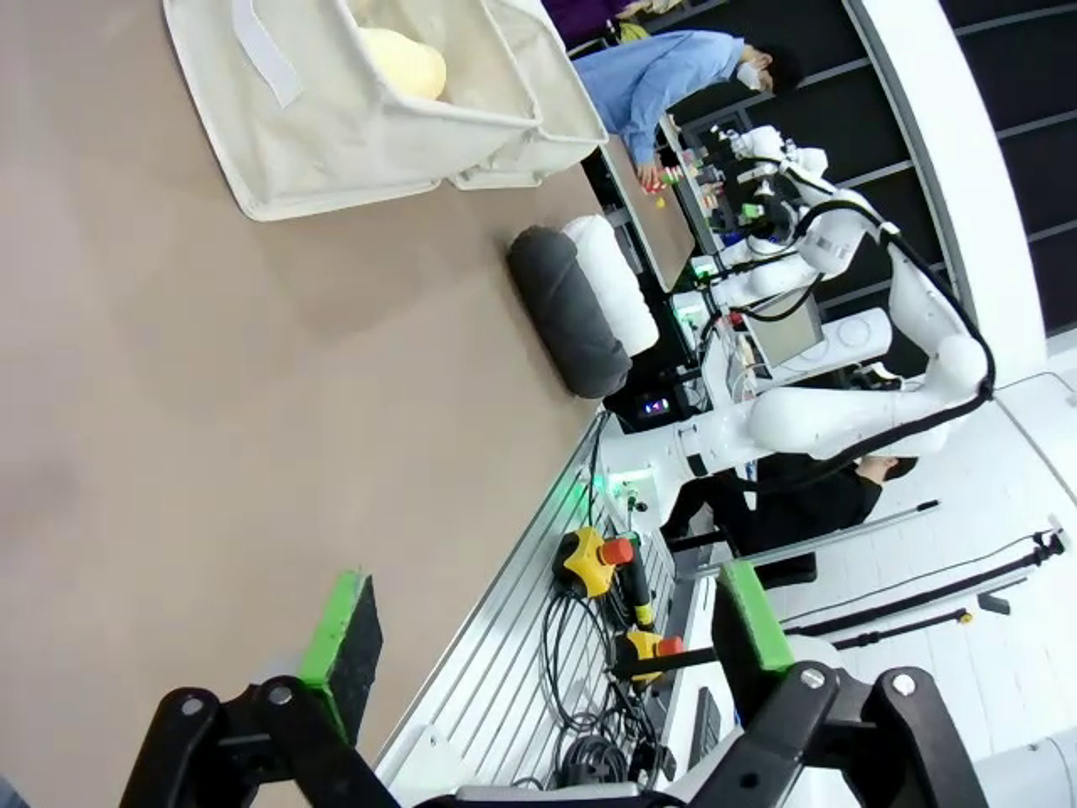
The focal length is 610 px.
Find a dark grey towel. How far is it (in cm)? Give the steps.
Pixel: (593, 362)
Edges: (528, 231), (608, 395)
Apparent span = √((608 - 528)² + (395 - 231)²) = 182 px
Real span ≈ 20.9 cm
Depth = focal length × real span / apparent span = 610 × 20.9 / 182 = 70.0 cm
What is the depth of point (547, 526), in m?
0.89
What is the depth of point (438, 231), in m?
0.58
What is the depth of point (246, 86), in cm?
32.2
